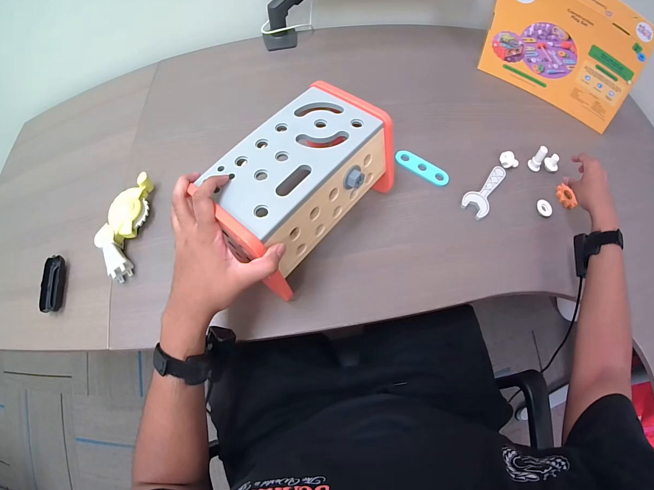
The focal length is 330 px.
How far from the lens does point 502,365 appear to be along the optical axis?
1098 millimetres

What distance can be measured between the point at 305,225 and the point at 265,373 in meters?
0.24

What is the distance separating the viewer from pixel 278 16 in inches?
27.53

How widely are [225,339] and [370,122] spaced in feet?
1.08

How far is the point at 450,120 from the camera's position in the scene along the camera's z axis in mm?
620

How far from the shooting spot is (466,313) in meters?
0.58

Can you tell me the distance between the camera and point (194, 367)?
0.32m

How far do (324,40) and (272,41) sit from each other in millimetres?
139

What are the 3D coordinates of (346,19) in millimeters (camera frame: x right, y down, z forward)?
(70, -660, 810)

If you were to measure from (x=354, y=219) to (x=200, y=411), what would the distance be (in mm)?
354

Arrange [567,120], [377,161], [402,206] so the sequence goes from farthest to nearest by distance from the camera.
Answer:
[567,120], [402,206], [377,161]

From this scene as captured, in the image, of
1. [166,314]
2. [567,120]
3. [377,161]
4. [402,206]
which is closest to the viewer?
[166,314]

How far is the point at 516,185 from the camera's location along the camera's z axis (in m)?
0.55

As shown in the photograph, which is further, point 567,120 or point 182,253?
point 567,120

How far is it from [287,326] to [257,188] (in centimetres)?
20.1

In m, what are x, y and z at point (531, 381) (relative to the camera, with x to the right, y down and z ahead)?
(0.332, 0.214, 0.426)

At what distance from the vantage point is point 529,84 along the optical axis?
665 mm

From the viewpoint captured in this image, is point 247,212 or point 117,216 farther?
point 117,216

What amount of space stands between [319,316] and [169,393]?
231 millimetres

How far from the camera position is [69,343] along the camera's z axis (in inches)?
17.10

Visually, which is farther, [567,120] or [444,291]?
[567,120]

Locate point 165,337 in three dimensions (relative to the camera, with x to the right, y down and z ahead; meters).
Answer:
(-0.178, 0.104, 0.327)

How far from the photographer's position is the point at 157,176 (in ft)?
1.87
